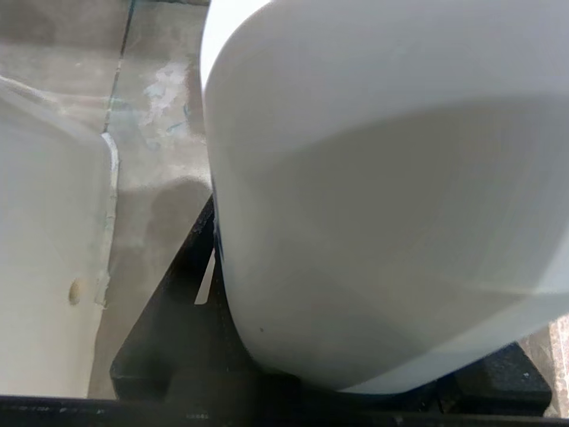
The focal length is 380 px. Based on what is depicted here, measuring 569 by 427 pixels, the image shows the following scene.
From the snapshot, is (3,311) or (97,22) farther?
(97,22)

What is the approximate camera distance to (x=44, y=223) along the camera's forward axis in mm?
224

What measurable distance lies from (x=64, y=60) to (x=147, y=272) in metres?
0.211

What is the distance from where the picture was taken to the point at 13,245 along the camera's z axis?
0.198 meters

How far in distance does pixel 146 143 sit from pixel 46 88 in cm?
10.5

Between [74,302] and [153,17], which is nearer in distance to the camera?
[74,302]

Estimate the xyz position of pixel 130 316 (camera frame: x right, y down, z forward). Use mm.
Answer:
(-119, 79, 287)

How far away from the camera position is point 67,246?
247mm

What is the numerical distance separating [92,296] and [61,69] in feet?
0.688

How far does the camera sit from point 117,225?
30.5cm

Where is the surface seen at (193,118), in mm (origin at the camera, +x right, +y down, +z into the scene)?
(-81, -84, 335)

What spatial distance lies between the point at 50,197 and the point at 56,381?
0.386ft

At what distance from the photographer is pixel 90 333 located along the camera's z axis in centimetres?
27.4

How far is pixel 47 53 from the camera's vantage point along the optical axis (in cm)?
33.8

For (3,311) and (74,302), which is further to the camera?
(74,302)

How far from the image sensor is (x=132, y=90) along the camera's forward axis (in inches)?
13.28

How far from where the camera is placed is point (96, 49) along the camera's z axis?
1.126 ft
